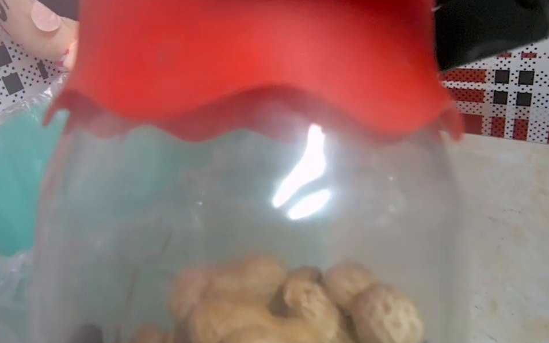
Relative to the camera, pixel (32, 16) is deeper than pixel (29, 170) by 0.076 meters.
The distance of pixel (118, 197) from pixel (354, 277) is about 0.037 meters.
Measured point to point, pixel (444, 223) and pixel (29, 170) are 0.299 meters apart.
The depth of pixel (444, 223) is 0.069 meters.
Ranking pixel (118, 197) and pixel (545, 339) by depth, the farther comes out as pixel (545, 339).
